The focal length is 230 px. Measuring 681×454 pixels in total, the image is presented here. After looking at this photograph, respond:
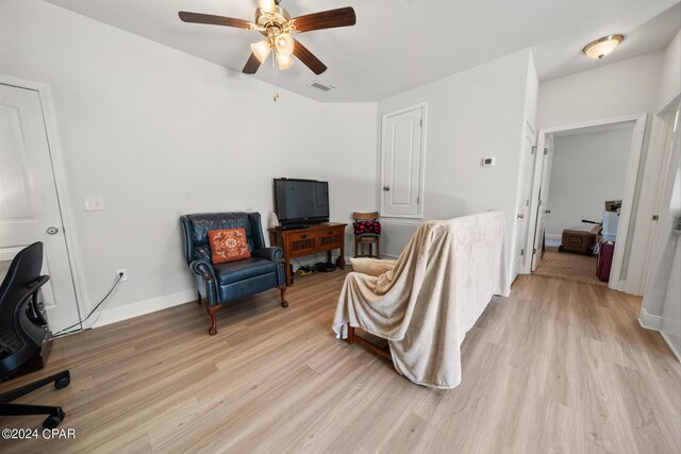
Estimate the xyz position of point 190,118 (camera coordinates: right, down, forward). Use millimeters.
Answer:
(-1614, -1172, 2482)

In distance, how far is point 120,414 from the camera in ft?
4.10

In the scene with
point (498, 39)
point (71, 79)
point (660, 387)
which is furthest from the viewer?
point (498, 39)

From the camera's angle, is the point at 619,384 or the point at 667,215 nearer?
the point at 619,384

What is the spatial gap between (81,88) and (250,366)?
8.72 ft

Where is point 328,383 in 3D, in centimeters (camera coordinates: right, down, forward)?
(-8, 98, 144)

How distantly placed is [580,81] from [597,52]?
67cm

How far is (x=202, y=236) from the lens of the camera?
2.39 meters

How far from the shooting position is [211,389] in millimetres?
1401

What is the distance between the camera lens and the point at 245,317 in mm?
2236

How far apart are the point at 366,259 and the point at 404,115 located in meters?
2.61

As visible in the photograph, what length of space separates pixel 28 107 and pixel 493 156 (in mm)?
4228

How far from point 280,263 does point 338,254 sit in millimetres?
1786

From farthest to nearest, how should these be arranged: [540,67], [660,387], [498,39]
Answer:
[540,67] → [498,39] → [660,387]

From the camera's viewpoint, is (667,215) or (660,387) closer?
(660,387)

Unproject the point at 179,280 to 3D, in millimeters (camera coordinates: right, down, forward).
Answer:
(-1774, 585, 2529)

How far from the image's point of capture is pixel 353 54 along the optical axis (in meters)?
2.46

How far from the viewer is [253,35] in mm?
2162

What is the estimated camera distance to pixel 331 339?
1.87 meters

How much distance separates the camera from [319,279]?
3.27 metres

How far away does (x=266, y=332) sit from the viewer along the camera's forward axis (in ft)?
6.51

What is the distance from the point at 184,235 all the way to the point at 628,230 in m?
4.94

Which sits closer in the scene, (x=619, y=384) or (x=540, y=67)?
(x=619, y=384)
